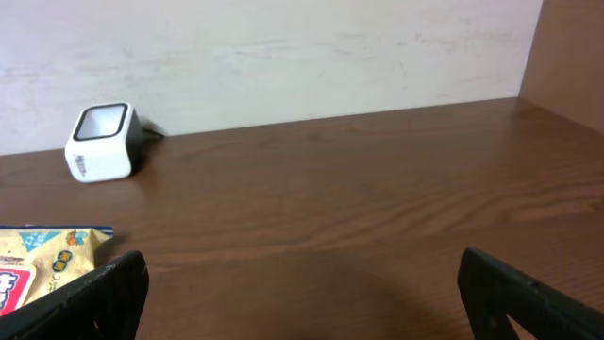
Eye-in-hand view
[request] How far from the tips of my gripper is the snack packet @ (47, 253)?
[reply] about 0.302 m
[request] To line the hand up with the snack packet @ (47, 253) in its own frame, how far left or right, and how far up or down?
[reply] 0.235 m to the left; 0.117 m down
